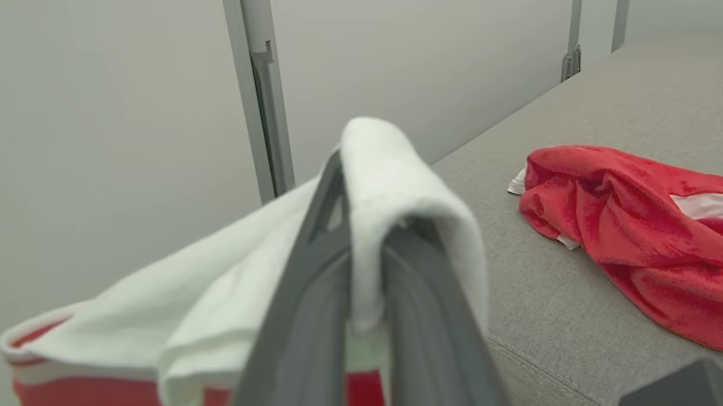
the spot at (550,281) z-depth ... 47 centimeters
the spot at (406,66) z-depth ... 99 centimeters
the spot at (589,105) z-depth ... 77 centimeters
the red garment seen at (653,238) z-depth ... 41 centimeters
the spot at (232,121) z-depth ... 75 centimeters
